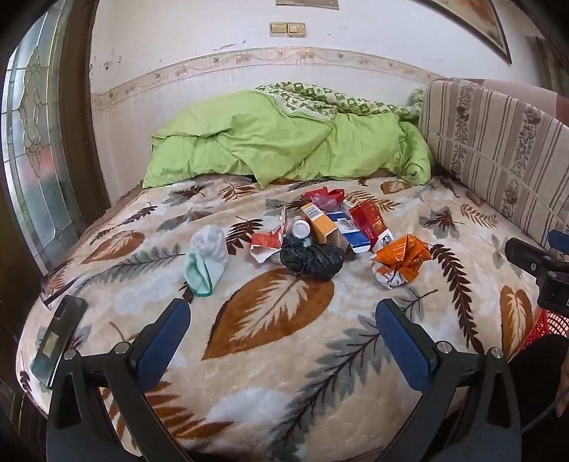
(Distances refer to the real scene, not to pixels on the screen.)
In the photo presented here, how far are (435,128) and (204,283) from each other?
0.882m

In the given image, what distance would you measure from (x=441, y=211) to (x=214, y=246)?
1.718 ft

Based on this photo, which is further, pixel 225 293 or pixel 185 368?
pixel 225 293

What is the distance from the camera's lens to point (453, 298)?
0.716 feet

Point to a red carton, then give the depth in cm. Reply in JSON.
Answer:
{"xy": [370, 222], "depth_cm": 32.7}

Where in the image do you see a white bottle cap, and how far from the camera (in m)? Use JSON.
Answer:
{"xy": [301, 228], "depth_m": 0.343}

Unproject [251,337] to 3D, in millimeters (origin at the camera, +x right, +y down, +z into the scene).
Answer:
(-33, 104, 204)

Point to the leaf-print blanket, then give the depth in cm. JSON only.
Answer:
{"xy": [277, 359], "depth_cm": 18.3}

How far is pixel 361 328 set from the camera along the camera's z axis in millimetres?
207

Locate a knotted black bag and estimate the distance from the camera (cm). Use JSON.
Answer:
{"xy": [311, 259], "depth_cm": 27.1}

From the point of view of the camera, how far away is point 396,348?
3.11 inches

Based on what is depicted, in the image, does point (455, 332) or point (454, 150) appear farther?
point (454, 150)

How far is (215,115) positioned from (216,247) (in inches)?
21.83

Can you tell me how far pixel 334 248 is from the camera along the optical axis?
11.11 inches

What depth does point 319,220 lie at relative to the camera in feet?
1.132

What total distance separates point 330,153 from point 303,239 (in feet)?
1.537

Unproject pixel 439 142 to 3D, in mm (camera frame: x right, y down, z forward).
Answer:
(582, -350, 608)

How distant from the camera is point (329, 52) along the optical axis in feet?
2.503

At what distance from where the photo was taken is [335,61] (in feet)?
2.588

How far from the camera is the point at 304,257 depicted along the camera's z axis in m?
0.271

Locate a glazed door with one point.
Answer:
(32, 142)

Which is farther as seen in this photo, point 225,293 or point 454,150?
point 454,150

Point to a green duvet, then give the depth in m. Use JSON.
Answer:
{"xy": [285, 146], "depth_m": 0.626}
